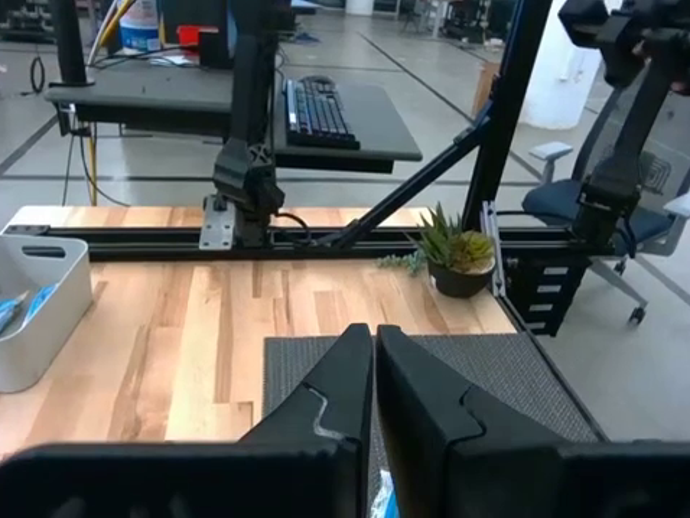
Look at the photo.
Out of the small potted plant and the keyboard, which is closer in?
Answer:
The small potted plant is closer to the camera.
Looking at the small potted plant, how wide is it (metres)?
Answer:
Around 0.120 meters, I'd say.
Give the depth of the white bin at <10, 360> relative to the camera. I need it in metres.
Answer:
Somewhere near 0.470 meters.
